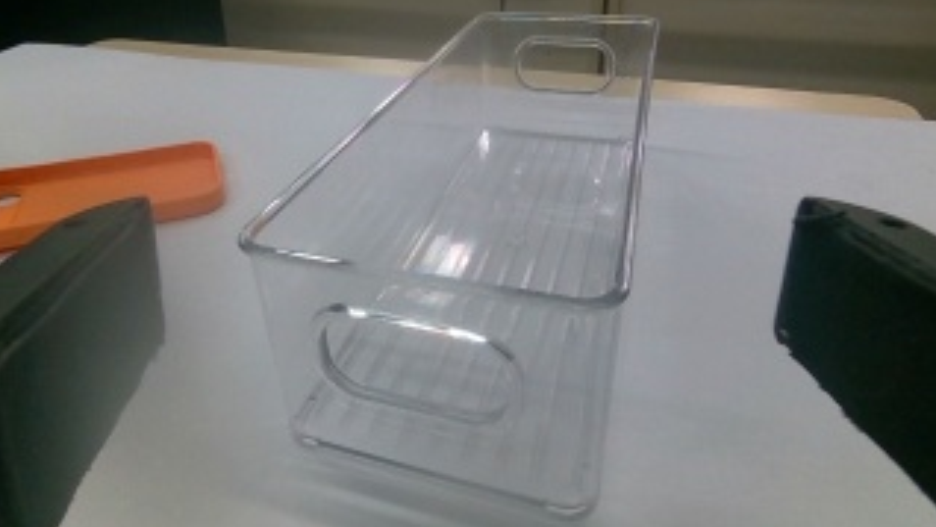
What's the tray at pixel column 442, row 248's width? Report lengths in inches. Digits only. 3.9
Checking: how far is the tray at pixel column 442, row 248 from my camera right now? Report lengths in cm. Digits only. 28.9
